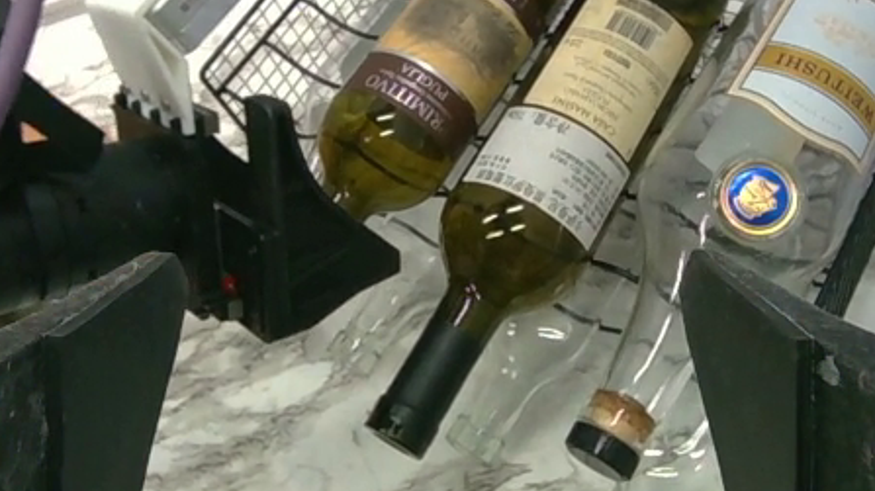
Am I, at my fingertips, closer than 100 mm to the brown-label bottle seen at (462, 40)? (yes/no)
No
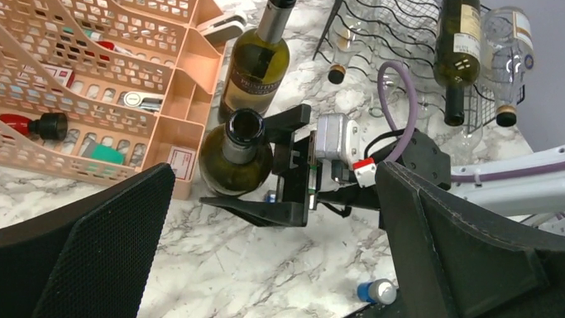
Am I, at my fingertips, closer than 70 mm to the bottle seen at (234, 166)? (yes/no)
No
